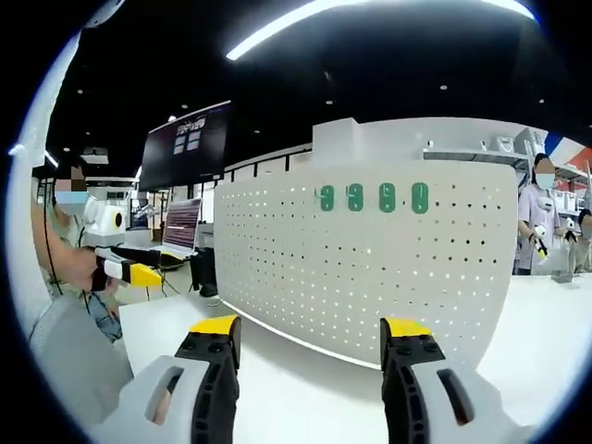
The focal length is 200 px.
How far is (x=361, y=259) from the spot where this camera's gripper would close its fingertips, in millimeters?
195

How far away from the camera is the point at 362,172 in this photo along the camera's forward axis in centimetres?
29.8

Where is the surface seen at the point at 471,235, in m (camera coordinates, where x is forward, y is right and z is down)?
(0.206, 0.233, 0.011)

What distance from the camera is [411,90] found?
182.4 cm

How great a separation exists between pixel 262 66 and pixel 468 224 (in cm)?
266.1

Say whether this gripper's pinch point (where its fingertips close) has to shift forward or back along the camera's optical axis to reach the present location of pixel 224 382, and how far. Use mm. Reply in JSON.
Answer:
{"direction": "back", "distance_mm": 77}

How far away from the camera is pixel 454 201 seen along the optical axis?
0.219m

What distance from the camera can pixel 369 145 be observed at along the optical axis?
2.661 meters

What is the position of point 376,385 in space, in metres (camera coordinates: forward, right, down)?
(0.241, 0.121, 0.274)

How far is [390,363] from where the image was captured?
63 millimetres

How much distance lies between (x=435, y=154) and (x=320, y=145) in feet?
5.834

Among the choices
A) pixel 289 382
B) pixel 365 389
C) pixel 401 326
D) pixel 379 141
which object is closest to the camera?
pixel 401 326

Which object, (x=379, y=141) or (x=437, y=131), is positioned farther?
(x=379, y=141)

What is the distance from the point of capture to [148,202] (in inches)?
153.39

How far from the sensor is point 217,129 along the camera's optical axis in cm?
66.6

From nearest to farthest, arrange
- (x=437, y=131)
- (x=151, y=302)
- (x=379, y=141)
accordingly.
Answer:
(x=151, y=302) < (x=437, y=131) < (x=379, y=141)

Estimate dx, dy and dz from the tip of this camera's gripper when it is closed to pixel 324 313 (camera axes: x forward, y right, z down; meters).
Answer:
(0.225, 0.021, 0.110)

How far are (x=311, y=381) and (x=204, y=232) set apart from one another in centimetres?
325.0

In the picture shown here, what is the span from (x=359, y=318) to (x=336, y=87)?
2.747 metres

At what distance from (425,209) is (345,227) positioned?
13.2 cm

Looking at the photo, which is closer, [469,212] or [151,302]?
[469,212]

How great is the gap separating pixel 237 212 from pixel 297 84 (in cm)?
251.1

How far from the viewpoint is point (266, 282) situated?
17.08 inches

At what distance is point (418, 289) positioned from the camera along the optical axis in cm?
25.4

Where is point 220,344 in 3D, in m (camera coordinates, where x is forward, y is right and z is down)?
(0.067, -0.037, 0.050)

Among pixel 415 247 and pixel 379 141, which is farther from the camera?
pixel 379 141

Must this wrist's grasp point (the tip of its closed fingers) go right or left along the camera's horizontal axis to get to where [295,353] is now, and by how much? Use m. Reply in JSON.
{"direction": "left", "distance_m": 0.036}
